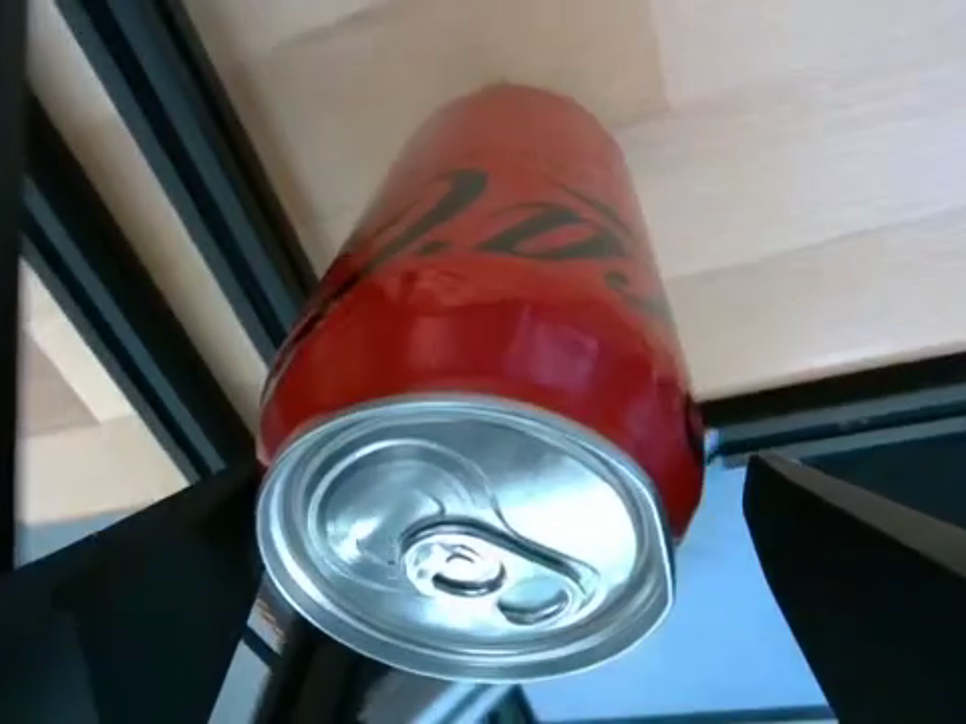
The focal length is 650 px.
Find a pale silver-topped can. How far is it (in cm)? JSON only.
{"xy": [465, 544], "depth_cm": 8.6}
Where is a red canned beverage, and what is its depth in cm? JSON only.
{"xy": [479, 435], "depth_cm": 7.9}
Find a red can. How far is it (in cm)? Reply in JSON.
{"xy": [488, 300], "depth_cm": 8.1}
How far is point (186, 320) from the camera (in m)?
0.23
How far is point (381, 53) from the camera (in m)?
0.17
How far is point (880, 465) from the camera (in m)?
0.22
